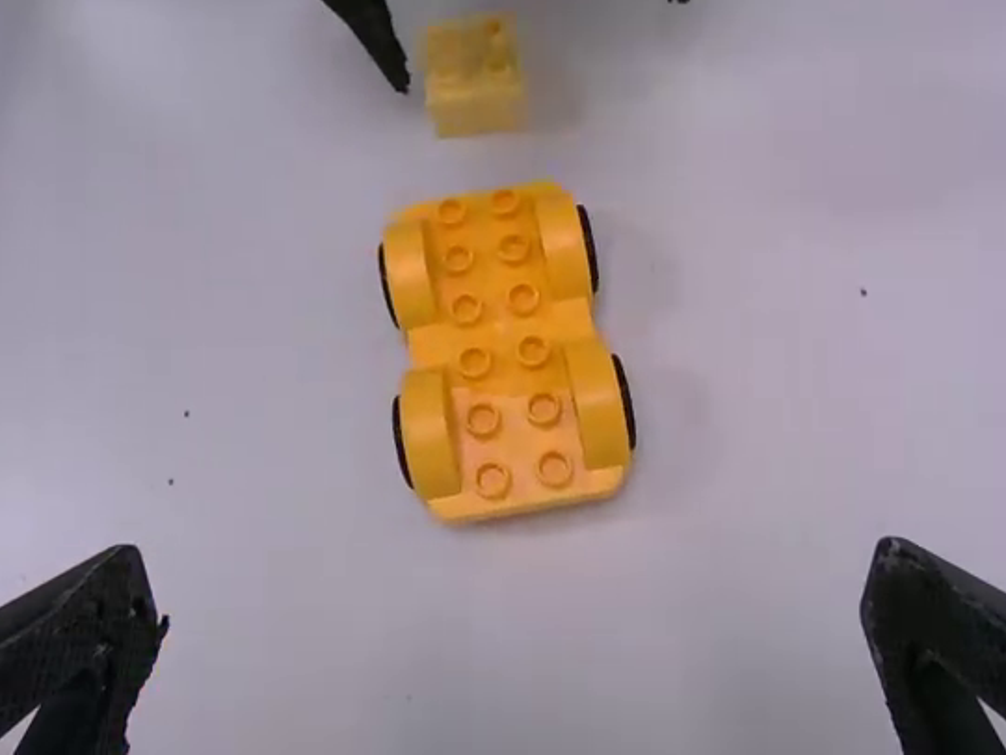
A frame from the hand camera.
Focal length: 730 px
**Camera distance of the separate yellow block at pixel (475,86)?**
Approximately 23.7cm.

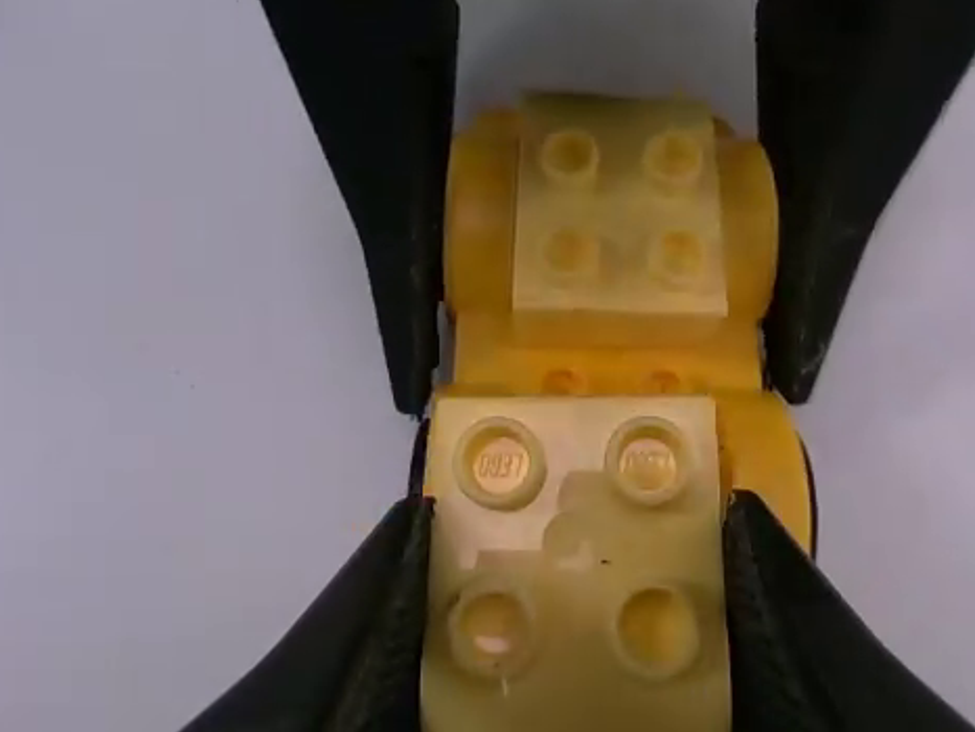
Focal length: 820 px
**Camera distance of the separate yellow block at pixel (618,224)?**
Approximately 12.7cm.

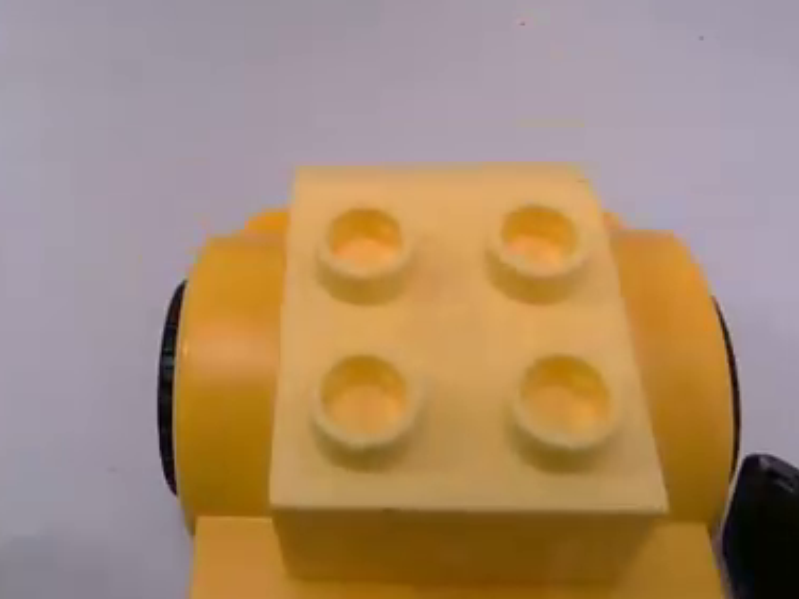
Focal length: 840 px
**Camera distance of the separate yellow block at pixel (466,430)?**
Approximately 7.0cm.

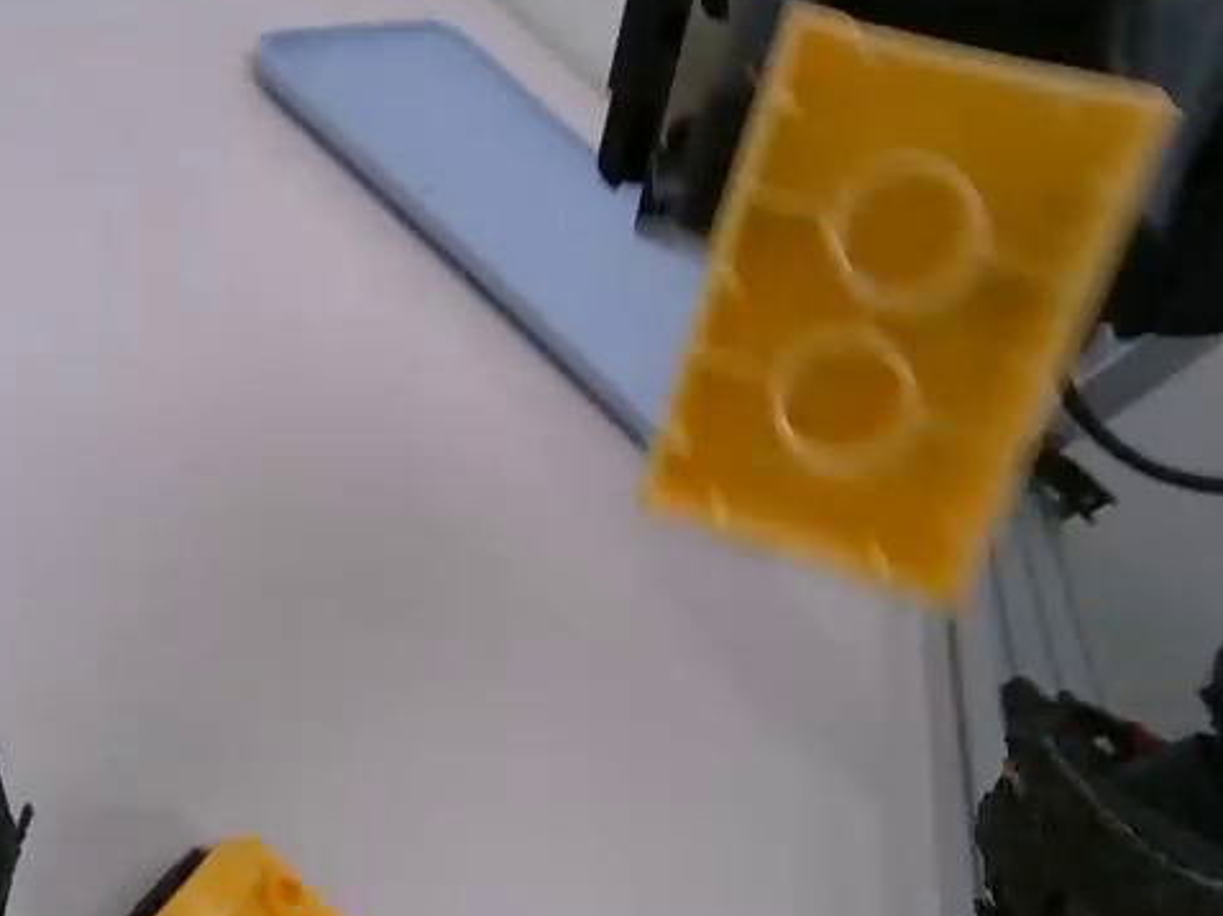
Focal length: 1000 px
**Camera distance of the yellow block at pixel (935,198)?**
Approximately 8.6cm.

